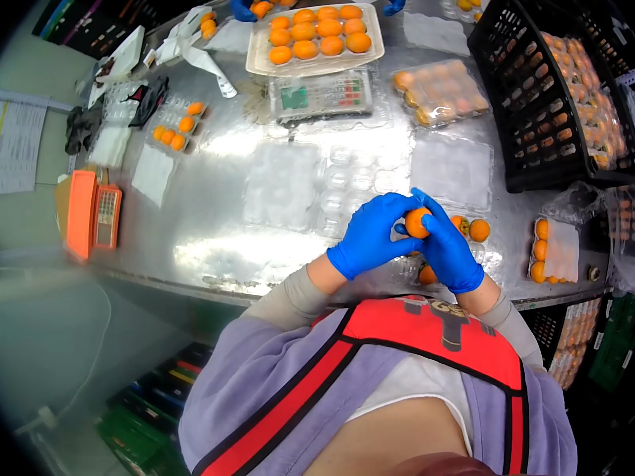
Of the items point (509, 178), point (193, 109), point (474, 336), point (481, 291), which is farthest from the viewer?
point (193, 109)

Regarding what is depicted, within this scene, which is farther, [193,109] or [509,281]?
[193,109]

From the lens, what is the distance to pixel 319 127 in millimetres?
524

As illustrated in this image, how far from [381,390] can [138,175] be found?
85.2 cm

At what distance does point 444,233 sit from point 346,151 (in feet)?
1.041

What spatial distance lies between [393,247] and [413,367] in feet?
0.585

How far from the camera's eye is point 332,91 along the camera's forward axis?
1.506ft

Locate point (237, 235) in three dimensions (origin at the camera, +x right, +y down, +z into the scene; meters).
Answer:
(-0.193, -0.005, 0.571)

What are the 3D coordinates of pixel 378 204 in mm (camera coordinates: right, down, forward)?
(88, -49, 345)

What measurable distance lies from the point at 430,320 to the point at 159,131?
814 millimetres

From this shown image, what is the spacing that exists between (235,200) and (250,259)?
145 millimetres

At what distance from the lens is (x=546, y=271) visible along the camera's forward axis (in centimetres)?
39.0

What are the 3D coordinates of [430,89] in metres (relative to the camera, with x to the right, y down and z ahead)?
(0.250, -0.334, 0.430)

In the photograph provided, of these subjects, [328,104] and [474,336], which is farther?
[328,104]

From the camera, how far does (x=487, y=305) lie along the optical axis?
281mm

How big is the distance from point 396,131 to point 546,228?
0.446 meters

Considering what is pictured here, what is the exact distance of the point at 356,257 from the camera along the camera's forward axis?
336 millimetres

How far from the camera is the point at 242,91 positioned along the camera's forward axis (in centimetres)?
55.3

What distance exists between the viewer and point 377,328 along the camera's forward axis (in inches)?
9.24

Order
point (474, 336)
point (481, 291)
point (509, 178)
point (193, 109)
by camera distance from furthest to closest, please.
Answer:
point (193, 109)
point (509, 178)
point (481, 291)
point (474, 336)

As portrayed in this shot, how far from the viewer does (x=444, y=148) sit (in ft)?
1.550

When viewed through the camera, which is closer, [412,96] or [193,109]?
[412,96]

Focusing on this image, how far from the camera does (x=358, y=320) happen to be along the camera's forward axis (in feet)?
0.827
